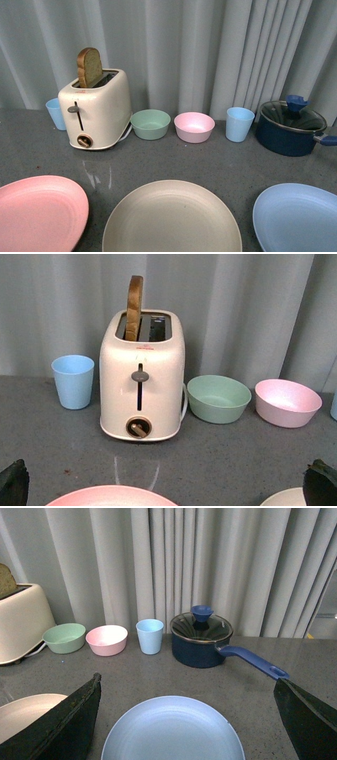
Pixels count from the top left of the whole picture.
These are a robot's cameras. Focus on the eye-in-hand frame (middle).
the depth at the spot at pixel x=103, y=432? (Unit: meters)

0.569 m

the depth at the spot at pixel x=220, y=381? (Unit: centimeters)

70.1 cm

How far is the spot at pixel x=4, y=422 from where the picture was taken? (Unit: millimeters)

567 mm

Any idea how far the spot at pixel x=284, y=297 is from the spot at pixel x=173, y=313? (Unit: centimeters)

21.0 cm

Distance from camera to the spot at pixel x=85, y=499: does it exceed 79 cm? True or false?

false

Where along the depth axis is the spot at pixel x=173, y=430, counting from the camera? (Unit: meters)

0.542 m

